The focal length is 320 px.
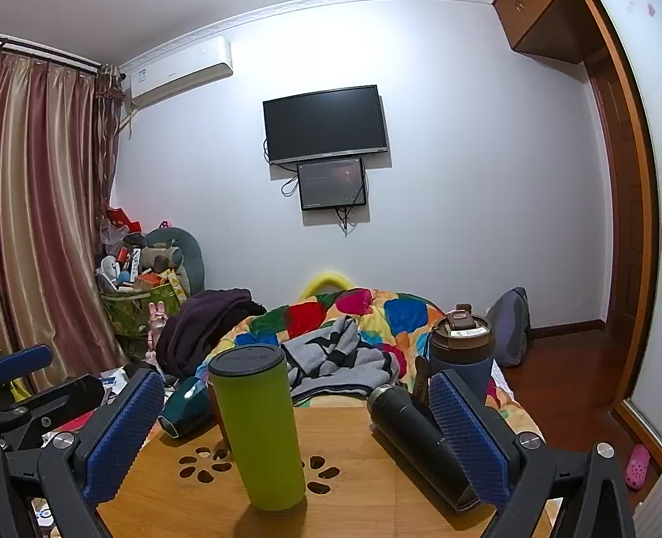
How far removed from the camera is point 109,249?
1.898 metres

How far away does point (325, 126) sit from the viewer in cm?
181.8

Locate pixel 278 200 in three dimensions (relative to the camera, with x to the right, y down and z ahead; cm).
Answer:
(-33.3, -44.4, 199.7)

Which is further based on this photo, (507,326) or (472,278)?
(472,278)

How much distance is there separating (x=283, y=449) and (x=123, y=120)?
2.794m

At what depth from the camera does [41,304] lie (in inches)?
49.07

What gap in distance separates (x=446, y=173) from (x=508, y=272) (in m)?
0.758

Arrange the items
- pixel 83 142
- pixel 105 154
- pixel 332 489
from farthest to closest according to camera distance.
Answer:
pixel 105 154
pixel 83 142
pixel 332 489

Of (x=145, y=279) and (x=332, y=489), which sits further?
(x=145, y=279)

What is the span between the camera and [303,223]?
6.579 ft

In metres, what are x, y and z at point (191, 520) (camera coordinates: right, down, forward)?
(-0.140, 0.268, 0.232)

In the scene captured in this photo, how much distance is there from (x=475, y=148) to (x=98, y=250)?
8.835ft

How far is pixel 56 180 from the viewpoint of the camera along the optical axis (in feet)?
4.589

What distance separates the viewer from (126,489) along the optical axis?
0.849 ft

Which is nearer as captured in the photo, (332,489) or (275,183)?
(332,489)

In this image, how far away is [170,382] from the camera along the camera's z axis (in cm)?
91.9

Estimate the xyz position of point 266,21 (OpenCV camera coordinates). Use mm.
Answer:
(-398, -1835, 1763)

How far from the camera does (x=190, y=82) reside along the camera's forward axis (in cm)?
185.7

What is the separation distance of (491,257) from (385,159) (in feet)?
3.021

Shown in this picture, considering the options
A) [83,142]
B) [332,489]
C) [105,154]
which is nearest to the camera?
[332,489]

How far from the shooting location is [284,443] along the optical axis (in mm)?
239

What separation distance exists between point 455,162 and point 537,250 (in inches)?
32.26

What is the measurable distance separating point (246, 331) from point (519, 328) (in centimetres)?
155.2
